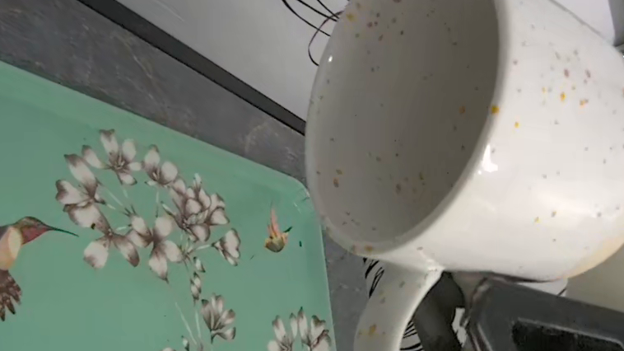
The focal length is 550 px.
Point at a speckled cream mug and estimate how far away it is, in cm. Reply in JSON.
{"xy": [444, 203], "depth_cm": 13.2}
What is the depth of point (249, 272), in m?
0.510
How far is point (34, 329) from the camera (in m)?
0.321
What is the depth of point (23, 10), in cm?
38.2
